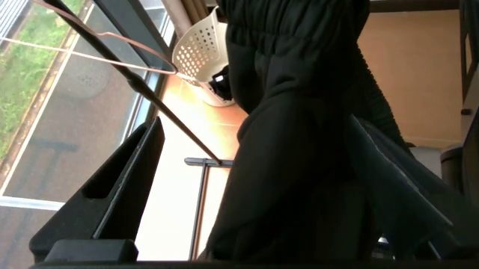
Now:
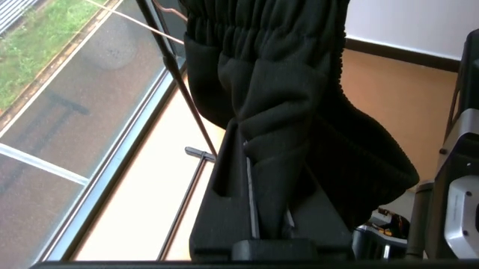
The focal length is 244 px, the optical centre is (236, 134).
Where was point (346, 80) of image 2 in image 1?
hidden
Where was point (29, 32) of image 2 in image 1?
[2, 77]
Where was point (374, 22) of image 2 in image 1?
out of view
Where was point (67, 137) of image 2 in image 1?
[71, 171]
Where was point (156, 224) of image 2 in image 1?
[180, 237]
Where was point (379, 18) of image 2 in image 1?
out of view
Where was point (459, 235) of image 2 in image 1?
out of view
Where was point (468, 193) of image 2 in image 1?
out of view
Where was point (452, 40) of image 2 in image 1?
out of view
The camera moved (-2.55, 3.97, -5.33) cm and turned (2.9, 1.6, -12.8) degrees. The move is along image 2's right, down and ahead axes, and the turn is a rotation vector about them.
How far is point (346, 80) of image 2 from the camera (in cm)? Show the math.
In image 1: hidden, so can't triangulate
Depth ≈ 155.4 cm
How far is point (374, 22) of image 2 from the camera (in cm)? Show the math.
In image 1: out of view, so can't triangulate
Depth ≈ 147.0 cm
